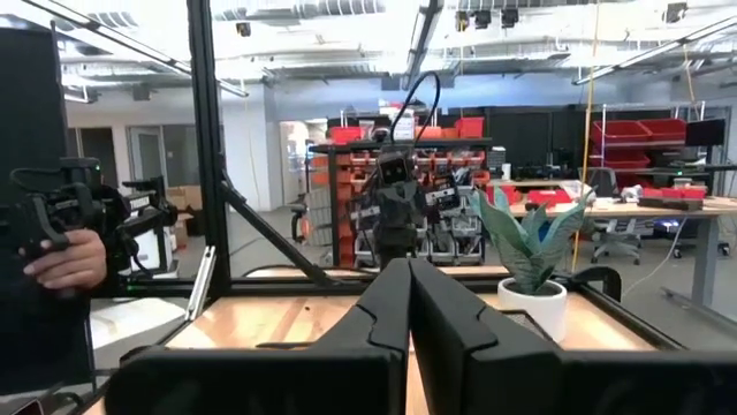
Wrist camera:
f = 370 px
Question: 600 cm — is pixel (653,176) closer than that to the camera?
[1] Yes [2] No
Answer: [1] Yes

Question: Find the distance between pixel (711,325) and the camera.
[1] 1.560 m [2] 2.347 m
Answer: [2] 2.347 m

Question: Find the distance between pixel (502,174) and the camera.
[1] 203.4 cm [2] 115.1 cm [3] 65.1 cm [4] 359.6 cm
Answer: [4] 359.6 cm

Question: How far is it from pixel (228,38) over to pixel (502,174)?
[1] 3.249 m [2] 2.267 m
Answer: [1] 3.249 m

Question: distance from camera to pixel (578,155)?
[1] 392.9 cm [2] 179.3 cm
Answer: [1] 392.9 cm

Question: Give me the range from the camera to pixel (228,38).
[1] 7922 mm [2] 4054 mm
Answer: [2] 4054 mm

